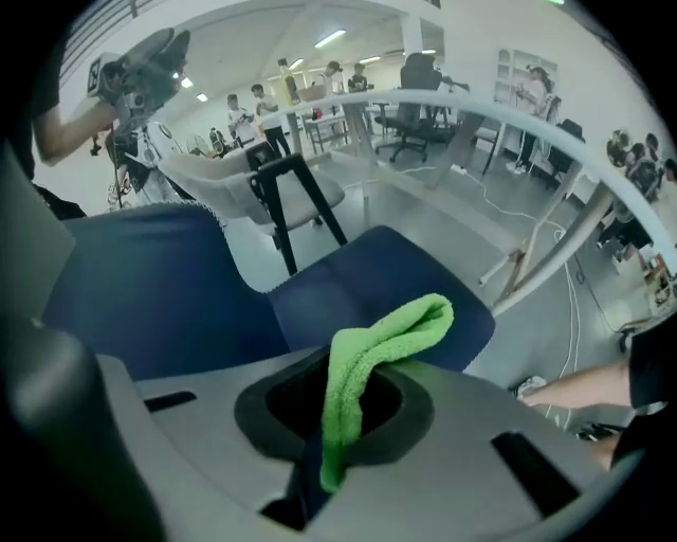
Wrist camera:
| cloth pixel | (381, 338) |
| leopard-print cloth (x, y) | not found |
